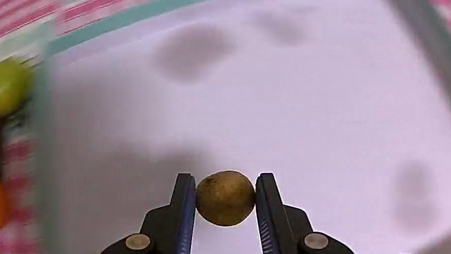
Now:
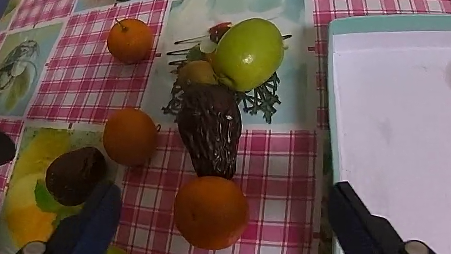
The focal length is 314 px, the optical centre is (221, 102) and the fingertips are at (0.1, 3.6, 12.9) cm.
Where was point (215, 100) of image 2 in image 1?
out of view
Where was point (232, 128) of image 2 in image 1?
out of view
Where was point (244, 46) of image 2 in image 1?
out of view
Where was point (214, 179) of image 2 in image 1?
out of view
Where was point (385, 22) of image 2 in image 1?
[97, 28]
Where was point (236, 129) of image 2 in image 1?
[0, 144]
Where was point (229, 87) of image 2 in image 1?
out of view
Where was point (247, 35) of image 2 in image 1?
out of view
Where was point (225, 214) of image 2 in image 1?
out of view
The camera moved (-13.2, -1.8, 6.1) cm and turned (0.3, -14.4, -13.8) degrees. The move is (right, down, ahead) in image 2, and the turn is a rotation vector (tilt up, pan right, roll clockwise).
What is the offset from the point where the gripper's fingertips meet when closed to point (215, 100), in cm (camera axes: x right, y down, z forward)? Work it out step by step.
Same point in image 1: out of view, so can't triangulate
Estimated depth ≈ 17.2 cm
Right of the camera = (x − centre x) × depth / focal length = (215 − 221) × 17.2 / 314 = -0.3 cm
Down from the camera = (y − centre y) × depth / focal length = (100 − 102) × 17.2 / 314 = -0.1 cm
Offset = (right, down, depth) − fingertips = (-0.3, -0.1, 17.2) − (0.1, 3.6, 12.9) = (-0.4, -3.7, 4.3) cm
Between the fingers? no
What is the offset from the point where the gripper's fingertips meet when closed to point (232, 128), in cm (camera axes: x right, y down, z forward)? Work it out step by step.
Same point in image 1: out of view, so can't triangulate
Estimated depth ≈ 17.2 cm
Right of the camera = (x − centre x) × depth / focal length = (232 − 221) × 17.2 / 314 = 0.6 cm
Down from the camera = (y − centre y) × depth / focal length = (128 − 102) × 17.2 / 314 = 1.4 cm
Offset = (right, down, depth) − fingertips = (0.6, 1.4, 17.2) − (0.1, 3.6, 12.9) = (0.5, -2.2, 4.3) cm
Between the fingers? no
